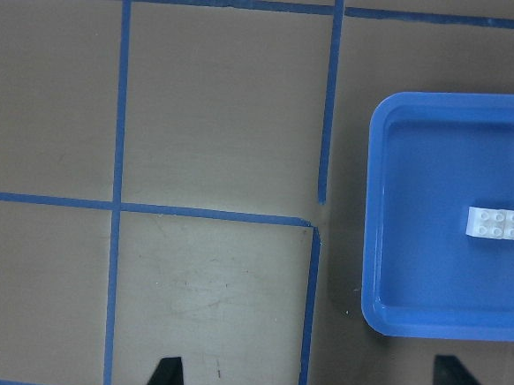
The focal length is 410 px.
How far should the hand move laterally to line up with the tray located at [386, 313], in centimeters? Right 10.8 cm.
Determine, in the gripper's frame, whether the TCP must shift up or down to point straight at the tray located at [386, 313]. Down.
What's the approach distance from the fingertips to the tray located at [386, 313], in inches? 11.8 in.
